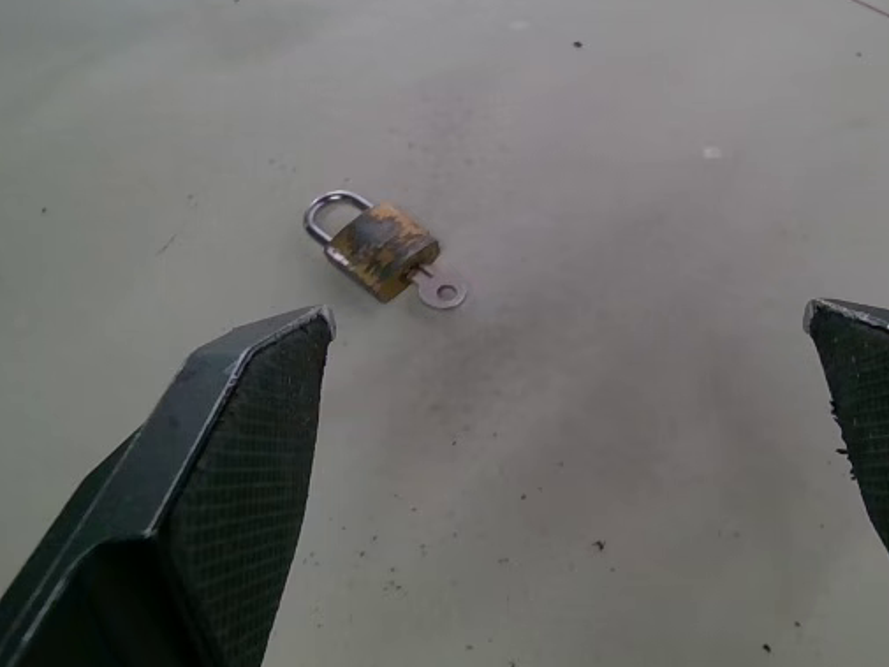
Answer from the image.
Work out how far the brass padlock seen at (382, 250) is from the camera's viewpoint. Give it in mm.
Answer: 195mm from the camera.
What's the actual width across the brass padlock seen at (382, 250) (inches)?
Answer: roughly 1.0in
